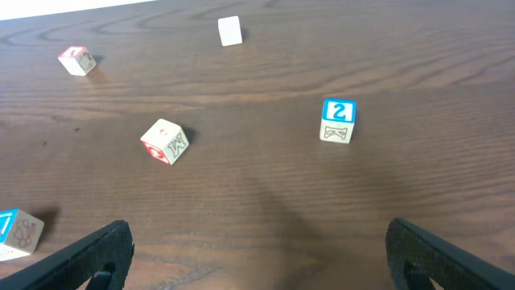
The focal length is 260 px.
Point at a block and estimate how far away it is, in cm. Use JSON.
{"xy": [20, 225], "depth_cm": 21.7}
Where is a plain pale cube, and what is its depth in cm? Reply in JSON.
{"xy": [229, 29], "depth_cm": 38.6}
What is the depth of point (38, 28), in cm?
52.8
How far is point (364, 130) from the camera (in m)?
0.266
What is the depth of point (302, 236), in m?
0.208
